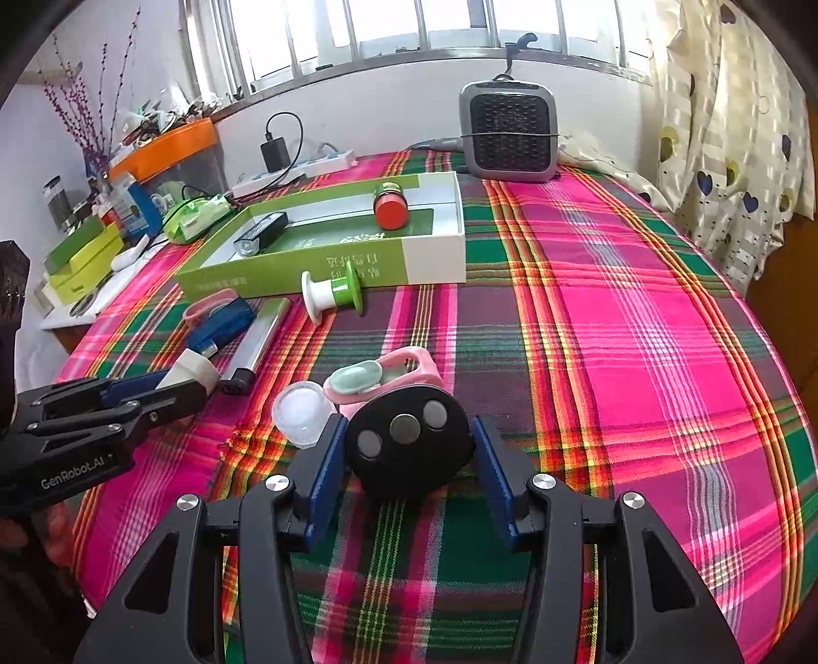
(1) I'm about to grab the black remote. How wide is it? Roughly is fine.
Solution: Approx. 0.05 m.
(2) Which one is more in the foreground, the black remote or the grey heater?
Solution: The black remote.
